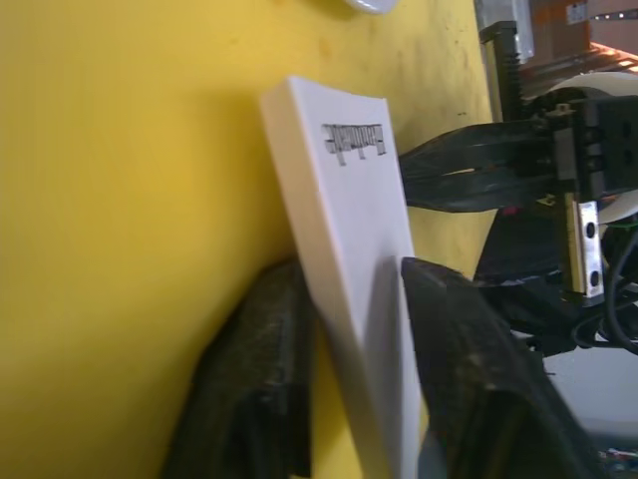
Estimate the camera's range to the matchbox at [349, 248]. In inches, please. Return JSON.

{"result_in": 2.9}

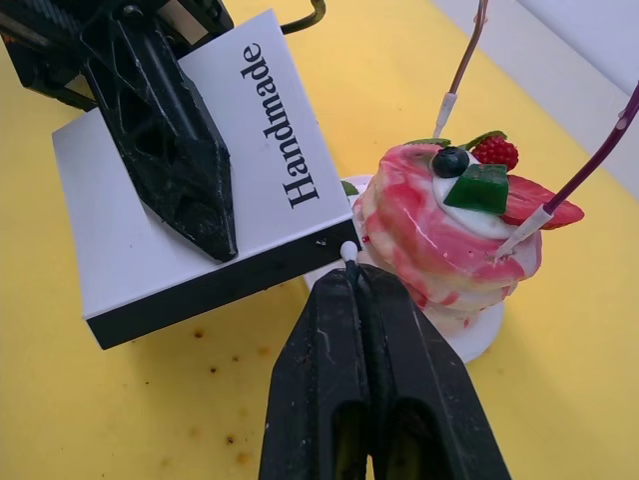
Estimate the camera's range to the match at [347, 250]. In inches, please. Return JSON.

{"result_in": 4.3}

